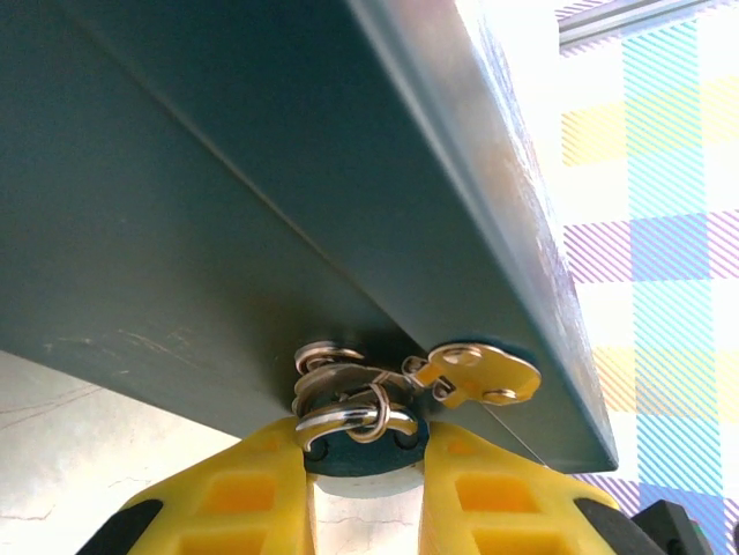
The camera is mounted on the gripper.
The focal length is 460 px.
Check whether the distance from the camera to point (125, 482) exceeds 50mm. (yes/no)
yes
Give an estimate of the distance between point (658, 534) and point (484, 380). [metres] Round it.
0.14
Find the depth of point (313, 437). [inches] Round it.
3
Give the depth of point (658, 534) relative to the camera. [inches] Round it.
6
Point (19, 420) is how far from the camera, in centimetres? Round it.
10
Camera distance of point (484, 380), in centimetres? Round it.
7
